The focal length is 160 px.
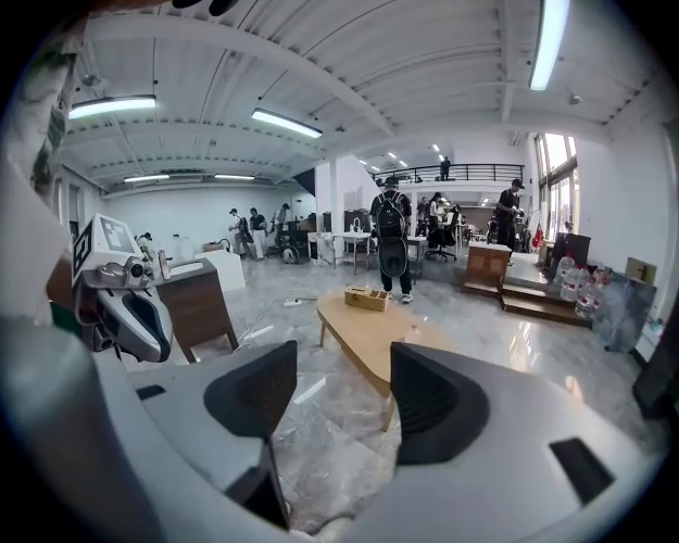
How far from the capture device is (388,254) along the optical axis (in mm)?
2059

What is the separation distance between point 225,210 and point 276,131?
3.58 m

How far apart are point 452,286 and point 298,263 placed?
3.63m

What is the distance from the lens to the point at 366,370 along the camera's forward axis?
67.0cm

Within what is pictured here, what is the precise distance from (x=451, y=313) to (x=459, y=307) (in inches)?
8.33

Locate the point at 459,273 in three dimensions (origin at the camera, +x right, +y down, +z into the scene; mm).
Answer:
(2071, 36, 2462)

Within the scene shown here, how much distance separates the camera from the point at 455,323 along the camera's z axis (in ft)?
5.09

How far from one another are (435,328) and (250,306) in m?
2.17

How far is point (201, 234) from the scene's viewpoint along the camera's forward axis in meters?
4.46

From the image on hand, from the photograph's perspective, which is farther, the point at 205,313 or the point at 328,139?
the point at 328,139

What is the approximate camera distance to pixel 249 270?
3.72 meters

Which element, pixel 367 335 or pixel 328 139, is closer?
pixel 367 335

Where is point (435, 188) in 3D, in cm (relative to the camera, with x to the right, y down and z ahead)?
(464.0, -404.0, 674.7)

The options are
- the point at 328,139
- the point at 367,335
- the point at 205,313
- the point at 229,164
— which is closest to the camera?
the point at 367,335

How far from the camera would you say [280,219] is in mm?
5265

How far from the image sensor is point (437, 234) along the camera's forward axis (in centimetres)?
296.4

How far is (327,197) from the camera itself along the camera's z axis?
4.54m
